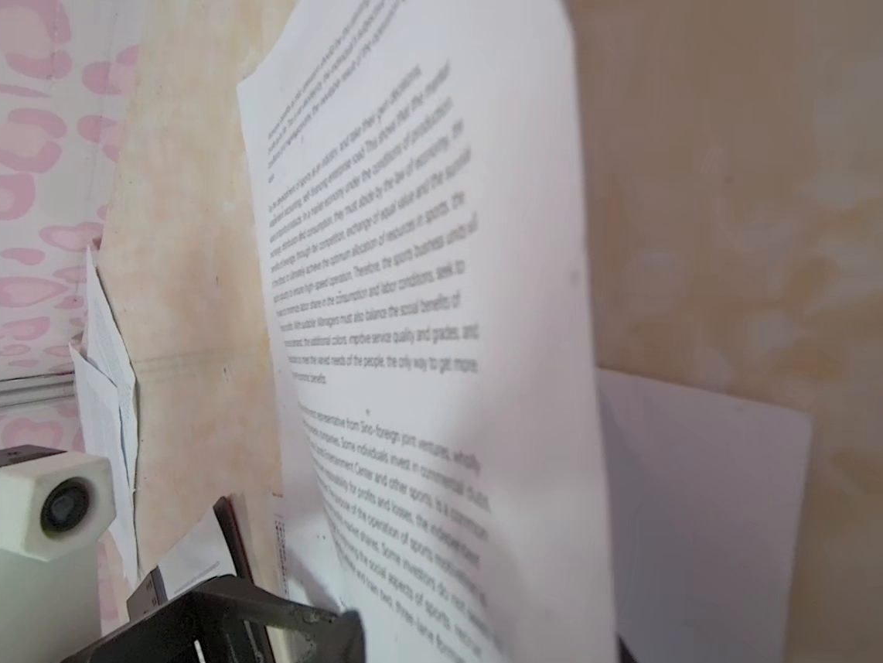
The distance separating the sheet near (705, 458) from the fingertips is 6 centimetres.
